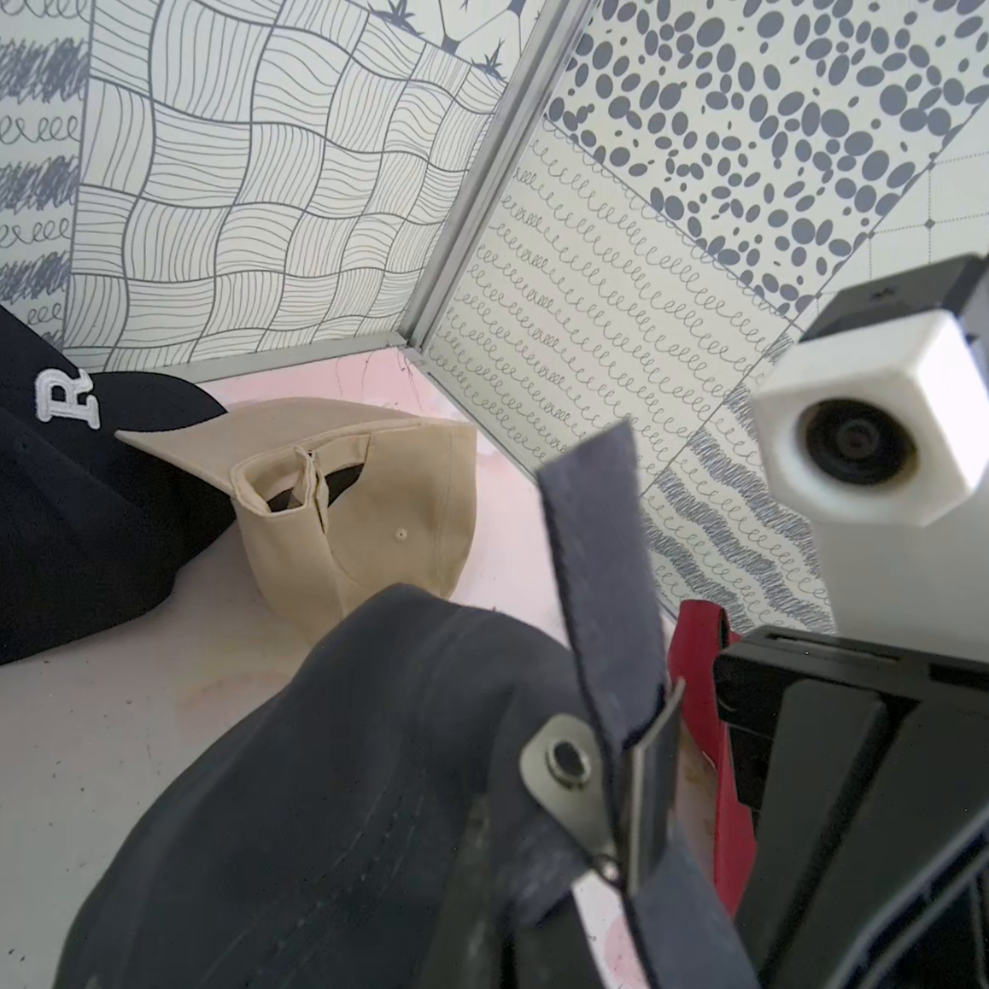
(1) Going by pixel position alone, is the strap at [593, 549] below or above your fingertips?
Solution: above
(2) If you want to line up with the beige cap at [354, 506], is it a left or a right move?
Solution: left
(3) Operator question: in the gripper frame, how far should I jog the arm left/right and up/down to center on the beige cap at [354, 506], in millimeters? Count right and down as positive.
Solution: [-106, 98]
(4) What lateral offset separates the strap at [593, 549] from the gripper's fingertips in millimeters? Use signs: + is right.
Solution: 10
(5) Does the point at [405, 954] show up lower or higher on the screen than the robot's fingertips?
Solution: lower
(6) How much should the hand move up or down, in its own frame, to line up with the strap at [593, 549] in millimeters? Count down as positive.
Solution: -54
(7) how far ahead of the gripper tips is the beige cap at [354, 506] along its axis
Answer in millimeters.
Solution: 294
